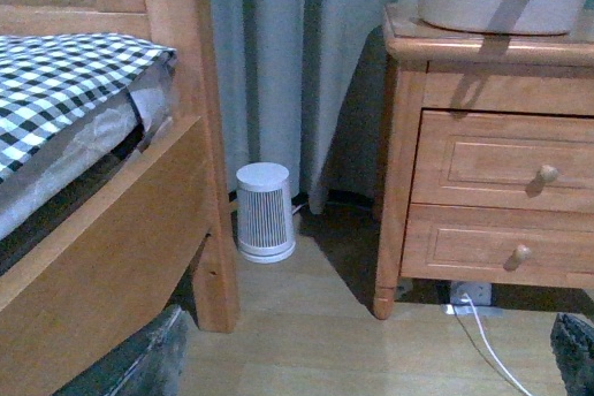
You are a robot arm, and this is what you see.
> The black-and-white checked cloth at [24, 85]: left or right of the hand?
left
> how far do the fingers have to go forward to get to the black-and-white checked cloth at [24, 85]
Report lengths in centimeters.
29.5
